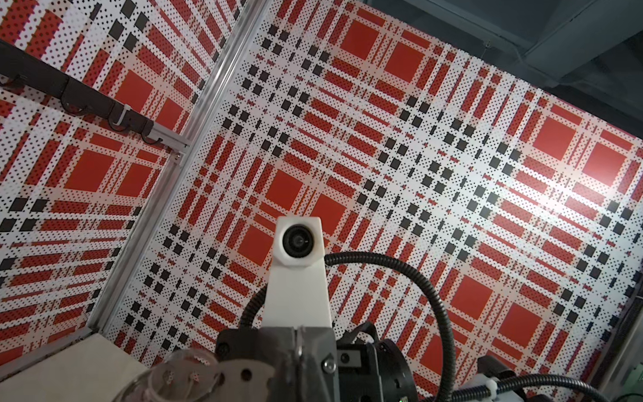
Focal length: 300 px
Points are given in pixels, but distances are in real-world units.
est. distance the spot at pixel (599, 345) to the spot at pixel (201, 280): 89.1 centimetres
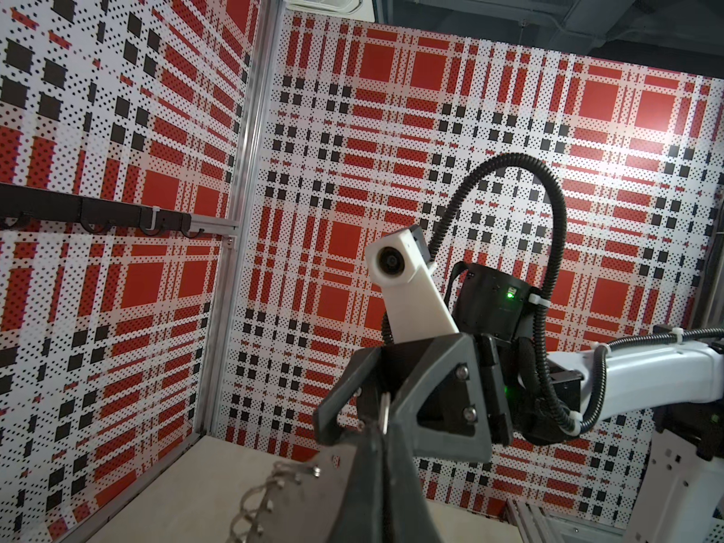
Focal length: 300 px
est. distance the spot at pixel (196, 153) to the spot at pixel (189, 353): 39.5 centimetres
